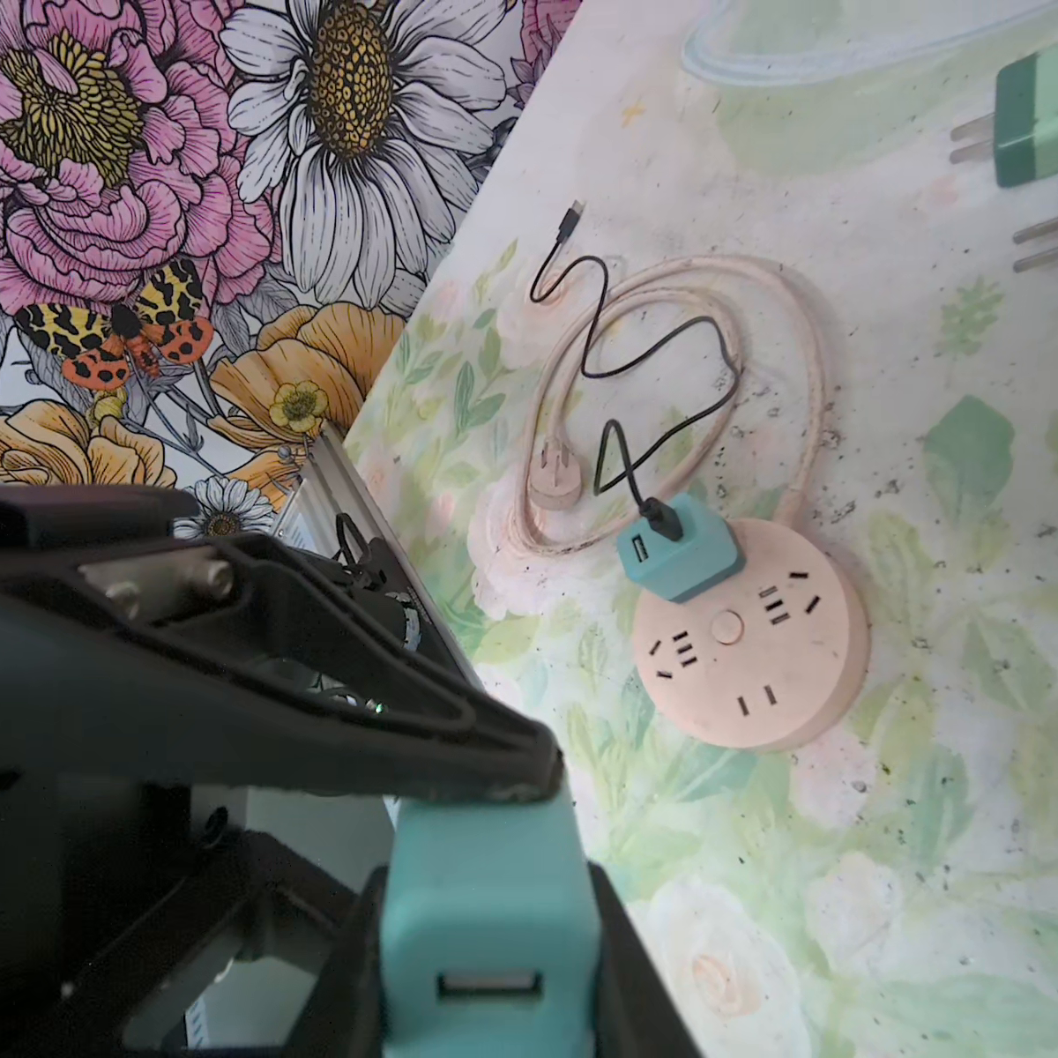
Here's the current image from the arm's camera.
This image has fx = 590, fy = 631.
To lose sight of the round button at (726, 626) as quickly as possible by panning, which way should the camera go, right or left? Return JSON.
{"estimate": "left"}
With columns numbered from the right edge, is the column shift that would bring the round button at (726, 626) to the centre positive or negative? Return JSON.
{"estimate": "positive"}
